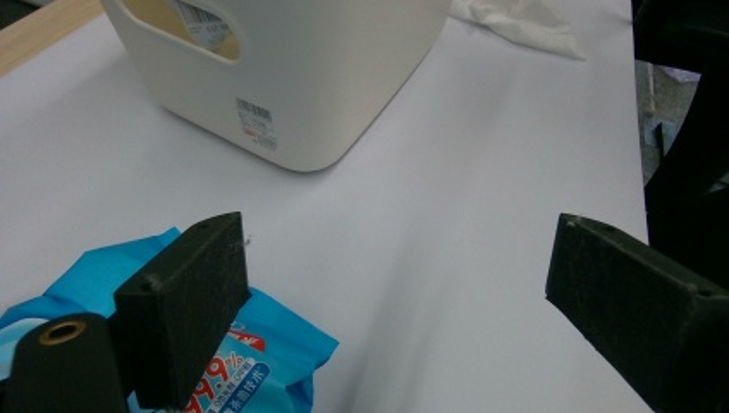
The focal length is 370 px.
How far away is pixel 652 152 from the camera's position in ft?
4.15

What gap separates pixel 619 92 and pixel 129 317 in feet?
1.39

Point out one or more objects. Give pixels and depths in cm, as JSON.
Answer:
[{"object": "white bin", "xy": [344, 78], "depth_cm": 20.2}, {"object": "blue wipes packet", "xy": [226, 365], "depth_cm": 14.6}]

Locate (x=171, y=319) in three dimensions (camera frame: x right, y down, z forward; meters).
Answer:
(-0.034, 0.019, 0.064)

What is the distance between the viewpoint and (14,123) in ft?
0.91

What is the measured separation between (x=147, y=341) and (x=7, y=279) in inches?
8.75

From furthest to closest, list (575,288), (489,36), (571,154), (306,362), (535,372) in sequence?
(489,36)
(571,154)
(535,372)
(306,362)
(575,288)

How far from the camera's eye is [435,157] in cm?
29.1

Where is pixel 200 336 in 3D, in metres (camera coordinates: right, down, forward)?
(-0.033, 0.026, 0.074)

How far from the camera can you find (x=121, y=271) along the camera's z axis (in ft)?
0.52

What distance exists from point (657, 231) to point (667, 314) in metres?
0.41

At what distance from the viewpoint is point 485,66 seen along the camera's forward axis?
0.36m

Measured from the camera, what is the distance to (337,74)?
0.20m

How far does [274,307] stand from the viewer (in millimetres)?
183

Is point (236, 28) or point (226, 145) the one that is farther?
point (226, 145)

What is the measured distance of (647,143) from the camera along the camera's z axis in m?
1.29

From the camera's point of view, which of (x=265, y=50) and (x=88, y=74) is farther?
(x=88, y=74)

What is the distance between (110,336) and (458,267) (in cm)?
20.6
